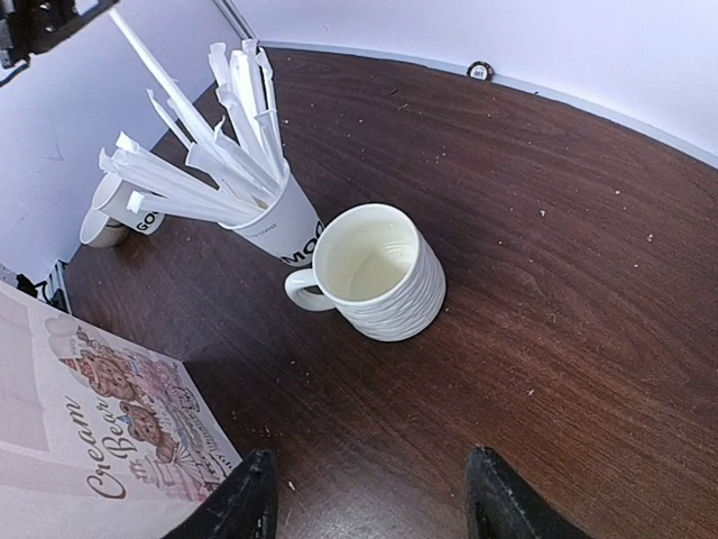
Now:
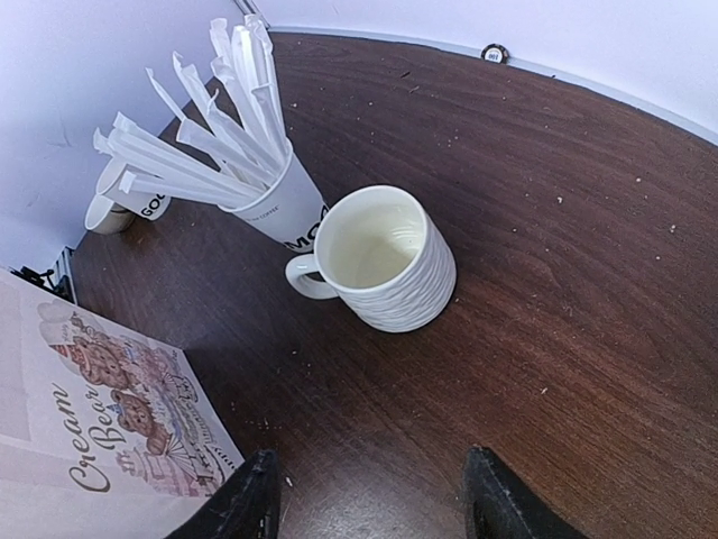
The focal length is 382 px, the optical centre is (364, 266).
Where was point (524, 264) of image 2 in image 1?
[509, 274]
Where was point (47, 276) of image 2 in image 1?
[42, 290]
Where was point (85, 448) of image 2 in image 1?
[100, 458]
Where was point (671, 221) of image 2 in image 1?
[648, 231]
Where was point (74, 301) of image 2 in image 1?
[71, 314]
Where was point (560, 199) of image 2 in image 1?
[543, 212]
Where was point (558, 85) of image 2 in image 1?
[540, 102]
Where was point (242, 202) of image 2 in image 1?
[242, 220]
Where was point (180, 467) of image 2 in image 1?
[188, 474]
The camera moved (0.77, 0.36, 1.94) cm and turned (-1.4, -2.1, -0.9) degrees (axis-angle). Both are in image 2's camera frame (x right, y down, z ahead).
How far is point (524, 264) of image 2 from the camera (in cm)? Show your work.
In image 1: (509, 274)
Lens distortion: too large to triangulate
Estimated depth ≈ 30.8 cm
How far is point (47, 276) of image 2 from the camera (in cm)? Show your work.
In image 1: (42, 290)
Lens distortion: too large to triangulate
Estimated depth ≈ 69.3 cm
